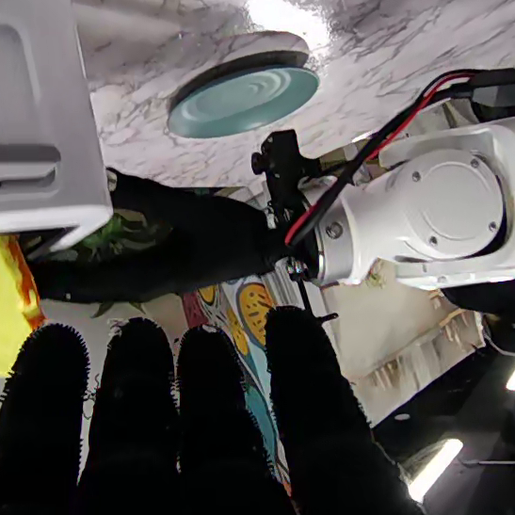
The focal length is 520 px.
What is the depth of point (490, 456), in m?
4.235
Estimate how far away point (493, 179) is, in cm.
35.6
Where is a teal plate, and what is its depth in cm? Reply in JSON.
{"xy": [251, 98], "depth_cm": 62.3}
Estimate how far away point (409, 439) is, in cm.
472.2
